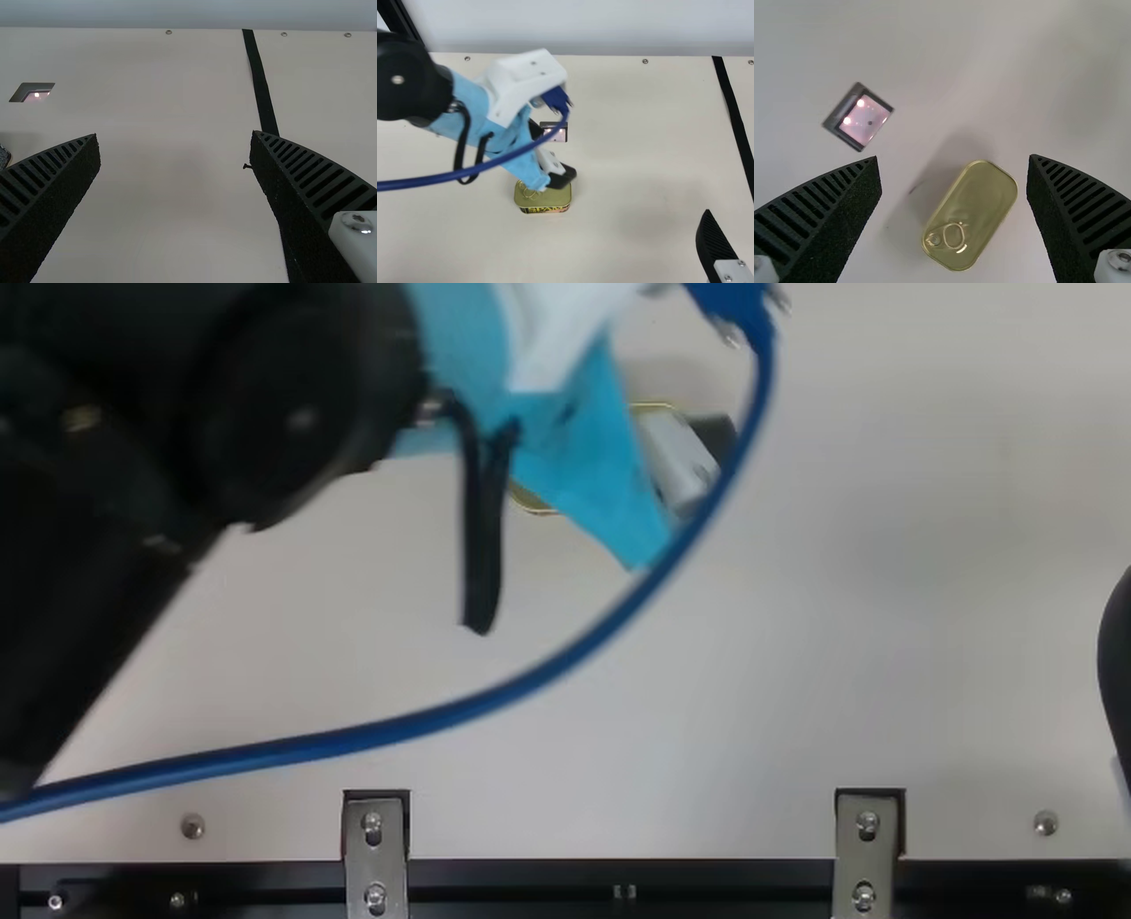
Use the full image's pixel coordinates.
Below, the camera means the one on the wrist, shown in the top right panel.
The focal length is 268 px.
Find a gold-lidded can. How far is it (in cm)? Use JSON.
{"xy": [987, 199], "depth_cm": 25.8}
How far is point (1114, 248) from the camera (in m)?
0.077
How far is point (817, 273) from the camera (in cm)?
8.2
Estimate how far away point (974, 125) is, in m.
0.295
